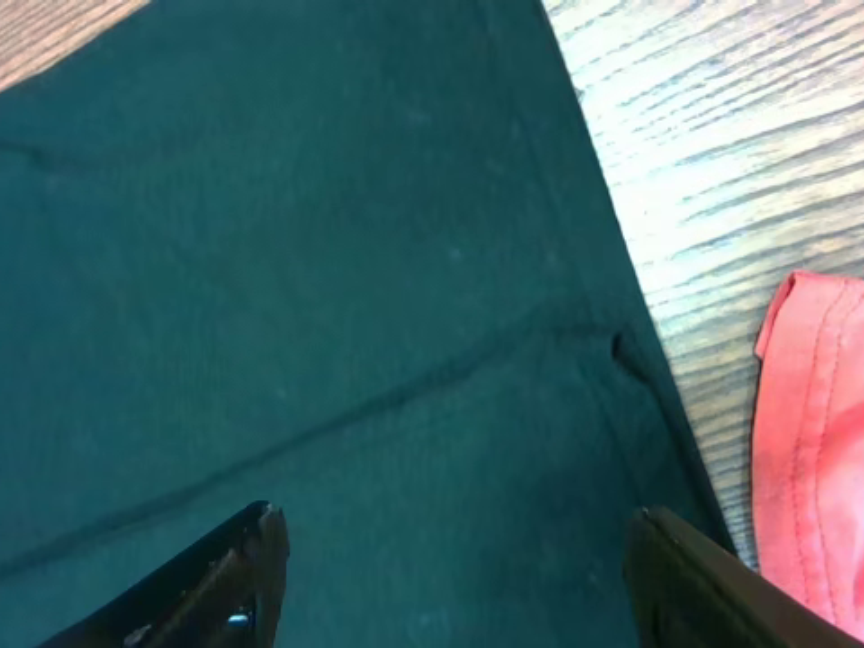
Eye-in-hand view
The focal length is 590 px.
How far ahead of the fingertips, along the approach axis, is the black garment seen at column 261, row 287?
=> 143 mm
Need the left-right offset of the black garment seen at column 261, row 287 wrt the fingertips.
=> 77 mm left
